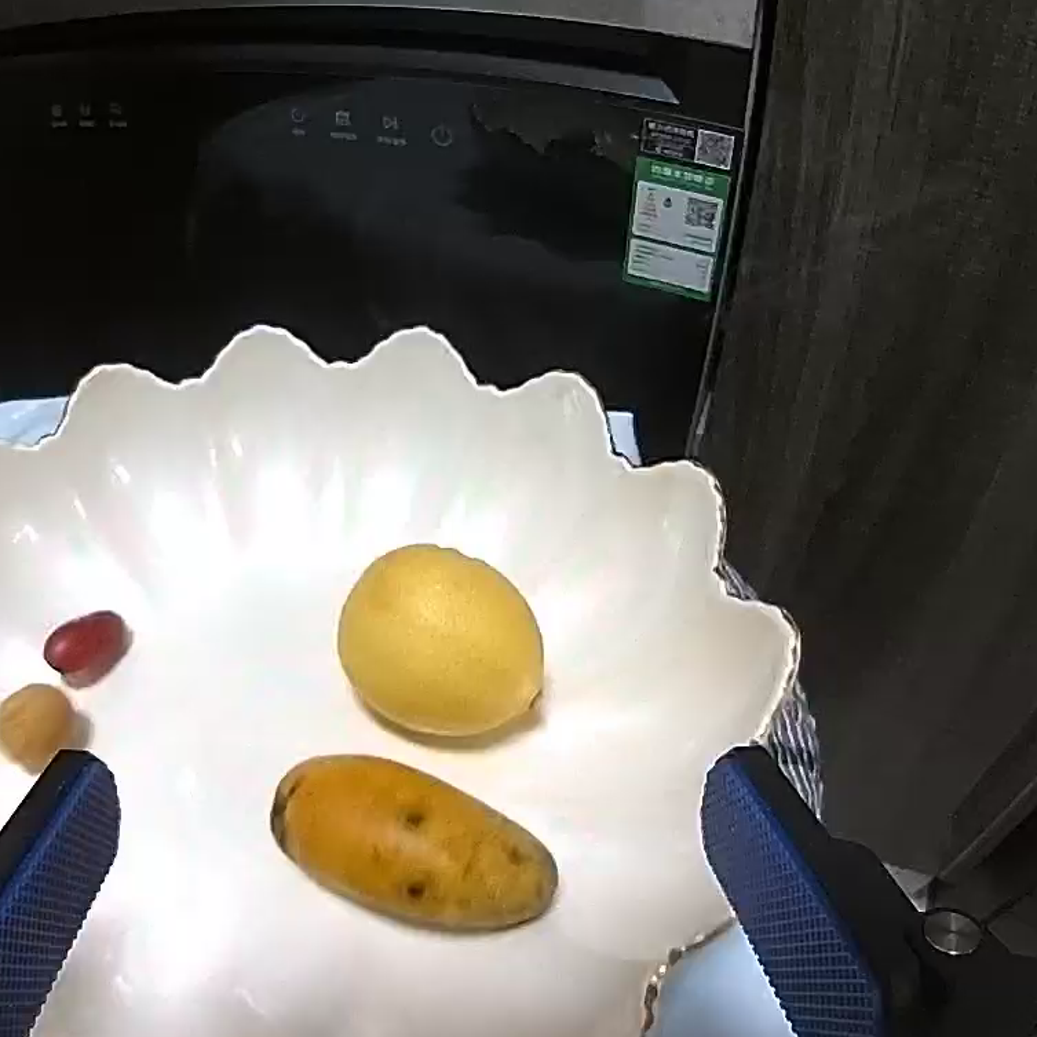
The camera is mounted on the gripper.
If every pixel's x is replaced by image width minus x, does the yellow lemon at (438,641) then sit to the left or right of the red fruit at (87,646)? left
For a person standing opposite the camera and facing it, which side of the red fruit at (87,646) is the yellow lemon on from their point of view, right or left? left
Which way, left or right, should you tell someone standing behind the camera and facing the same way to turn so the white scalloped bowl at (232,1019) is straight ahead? left
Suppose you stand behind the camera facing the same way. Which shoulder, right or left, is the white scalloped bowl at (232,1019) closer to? left
